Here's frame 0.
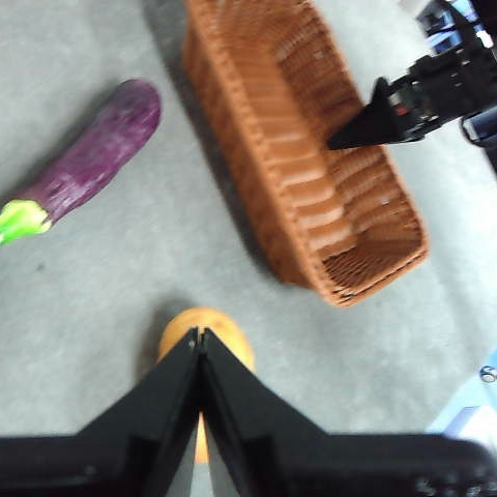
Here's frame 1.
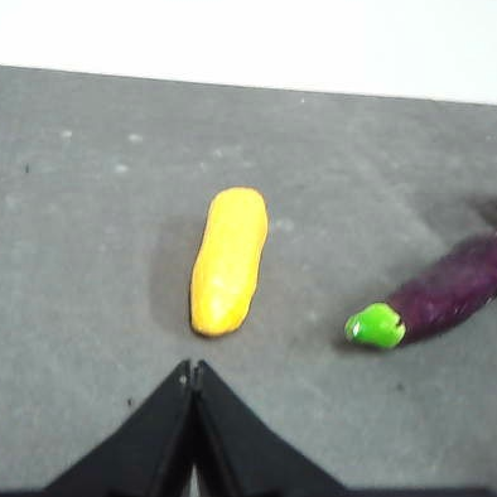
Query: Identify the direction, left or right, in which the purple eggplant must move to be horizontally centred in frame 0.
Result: right
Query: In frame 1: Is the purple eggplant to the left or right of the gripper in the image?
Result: right
